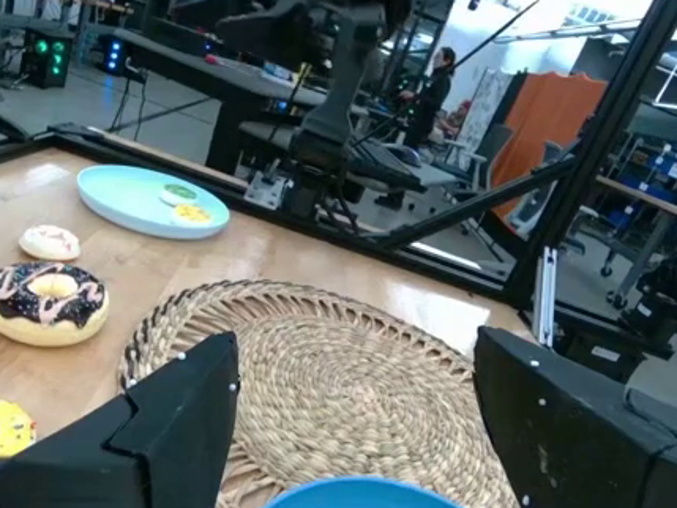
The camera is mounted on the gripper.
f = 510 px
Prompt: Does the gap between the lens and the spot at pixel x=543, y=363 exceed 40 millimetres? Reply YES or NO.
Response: YES.

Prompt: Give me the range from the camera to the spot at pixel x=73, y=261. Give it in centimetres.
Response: 45.0 centimetres.

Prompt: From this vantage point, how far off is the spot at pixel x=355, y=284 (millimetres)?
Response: 658 millimetres.

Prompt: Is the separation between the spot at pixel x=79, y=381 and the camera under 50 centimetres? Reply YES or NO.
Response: YES.

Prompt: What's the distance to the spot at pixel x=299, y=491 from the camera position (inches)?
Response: 10.3 inches.

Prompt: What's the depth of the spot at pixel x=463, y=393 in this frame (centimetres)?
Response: 48.4 centimetres.

